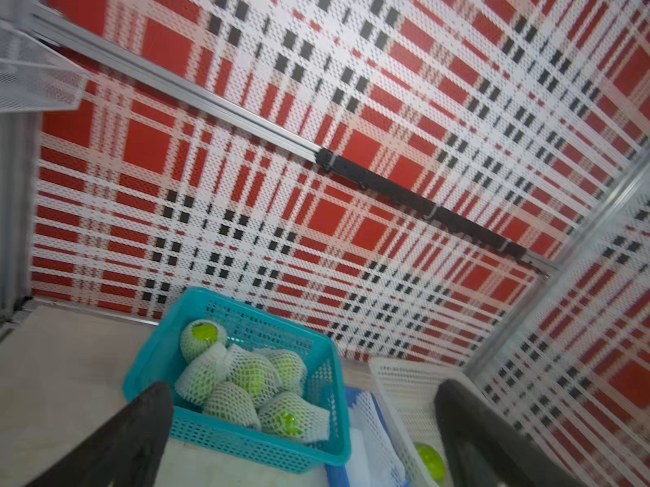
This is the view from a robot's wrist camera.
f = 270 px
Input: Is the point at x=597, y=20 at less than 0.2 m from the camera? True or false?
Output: false
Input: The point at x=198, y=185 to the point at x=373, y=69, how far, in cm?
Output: Around 37.2 cm, point to point.
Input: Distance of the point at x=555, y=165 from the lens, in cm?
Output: The depth is 67.9 cm.
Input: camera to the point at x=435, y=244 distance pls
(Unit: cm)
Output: 71.3 cm.
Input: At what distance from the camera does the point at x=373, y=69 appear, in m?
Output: The camera is 0.485 m from the point at x=373, y=69.
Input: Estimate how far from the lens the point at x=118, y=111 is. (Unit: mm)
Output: Roughly 416 mm.
